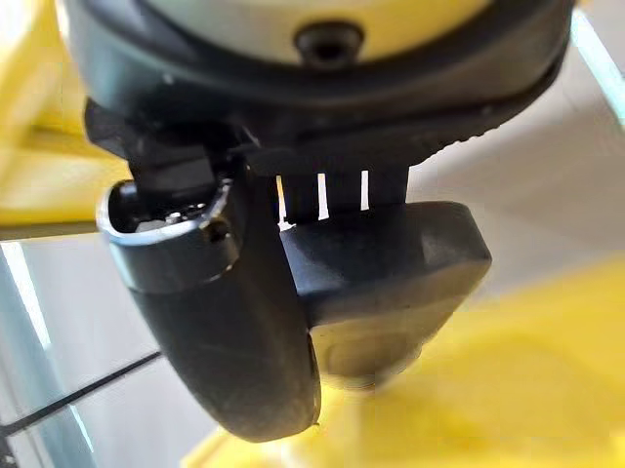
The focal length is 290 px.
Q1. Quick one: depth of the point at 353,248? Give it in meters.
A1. ~0.092 meters

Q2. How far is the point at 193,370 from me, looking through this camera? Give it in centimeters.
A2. ~6.8 centimeters

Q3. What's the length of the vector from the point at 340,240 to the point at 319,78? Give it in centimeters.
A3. ~5.8 centimeters

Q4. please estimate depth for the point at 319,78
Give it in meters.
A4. ~0.042 meters

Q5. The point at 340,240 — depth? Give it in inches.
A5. ~3.7 inches

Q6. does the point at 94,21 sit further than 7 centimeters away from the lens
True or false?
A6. false

